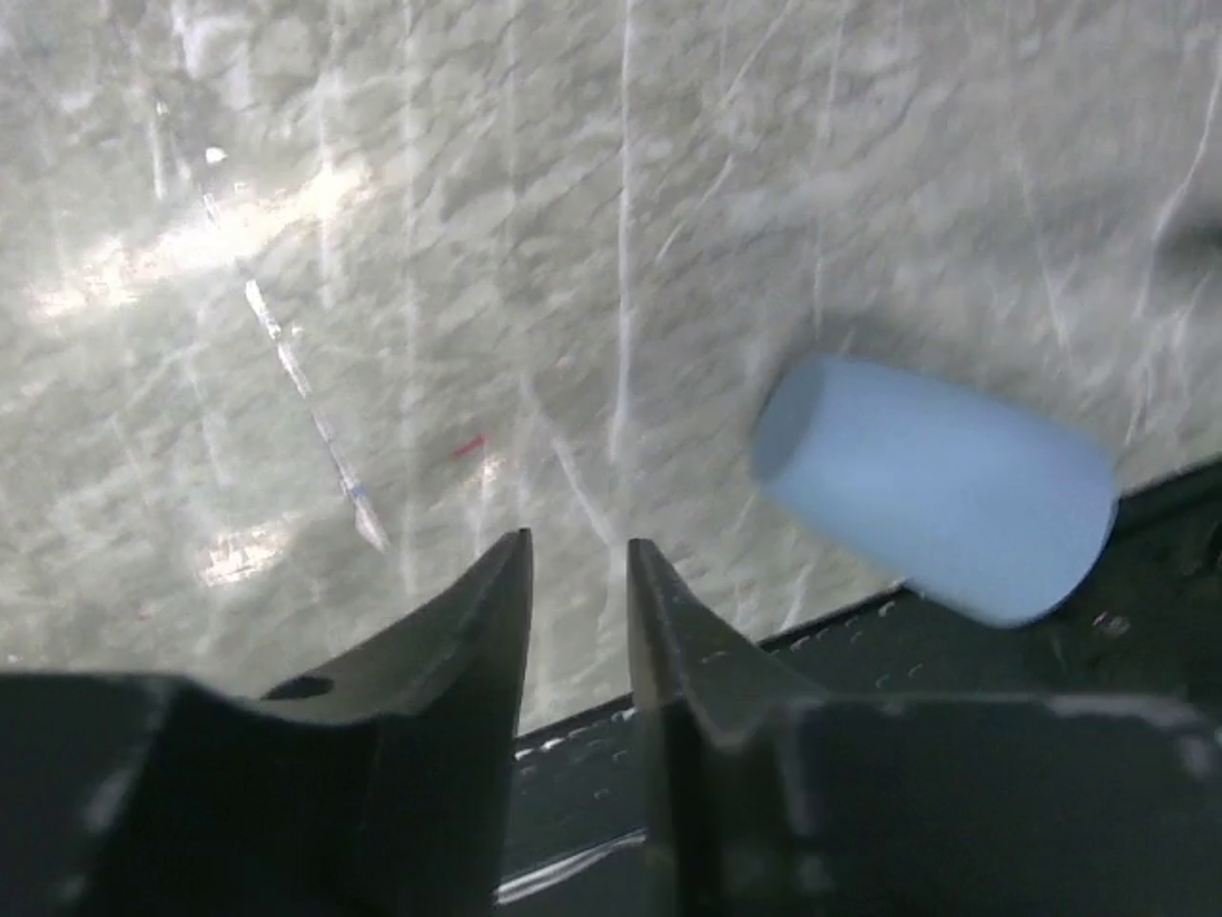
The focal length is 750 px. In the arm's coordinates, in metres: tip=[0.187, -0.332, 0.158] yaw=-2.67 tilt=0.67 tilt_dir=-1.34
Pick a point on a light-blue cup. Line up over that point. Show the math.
Light-blue cup: at (974, 497)
Where the gripper would land: (526, 421)
Error right in the image ≈ 0.133 m
Error up in the image ≈ -0.012 m
Image right, in the arm's axes = (cos(yaw), sin(yaw)) = (cos(-2.67), sin(-2.67)) = (-0.891, -0.454)
Image up, in the arm's axes = (-sin(yaw), cos(yaw)) = (0.454, -0.891)
Move = error right * image right + error up * image up = 0.133 * (-0.891, -0.454) + (-0.012) * (0.454, -0.891) = (-0.124, -0.050) m
Target = tip + move = (0.187, -0.332) + (-0.124, -0.050) = (0.063, -0.382) m
Distance to move = sqrt((-0.124)^2 + (-0.050)^2) = 0.134 m
Lined up to begin with (within 0.02 m)? 0.134 >= 0.02, so no
